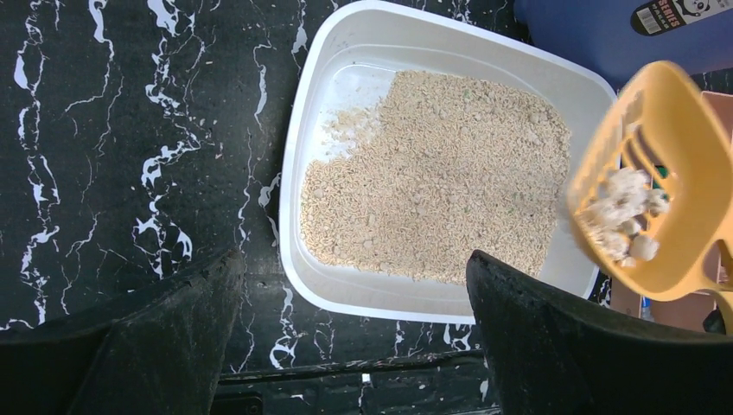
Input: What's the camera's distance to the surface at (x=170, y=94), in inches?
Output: about 13.6 in
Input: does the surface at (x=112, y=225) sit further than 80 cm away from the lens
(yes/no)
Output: no
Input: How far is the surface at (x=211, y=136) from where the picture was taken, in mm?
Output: about 359 mm
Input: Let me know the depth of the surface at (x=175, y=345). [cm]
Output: about 9.4 cm
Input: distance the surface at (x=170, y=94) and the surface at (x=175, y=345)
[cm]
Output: about 31.7 cm
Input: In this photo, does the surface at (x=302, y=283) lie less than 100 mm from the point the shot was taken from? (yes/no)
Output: no
